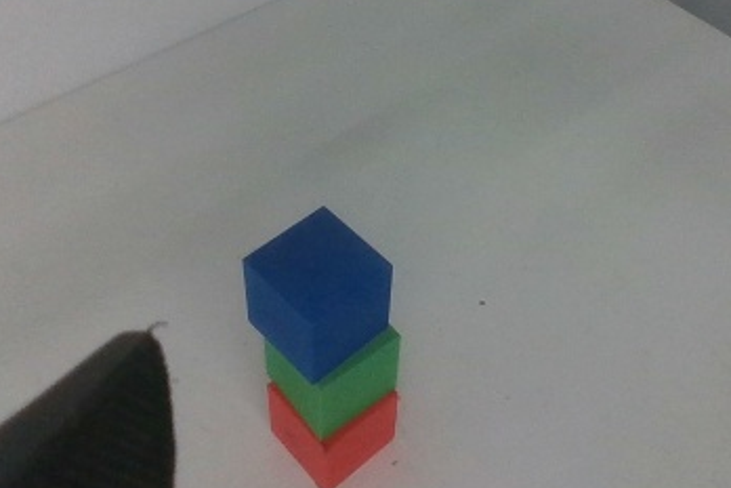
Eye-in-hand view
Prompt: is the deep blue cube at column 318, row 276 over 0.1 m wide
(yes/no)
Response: no

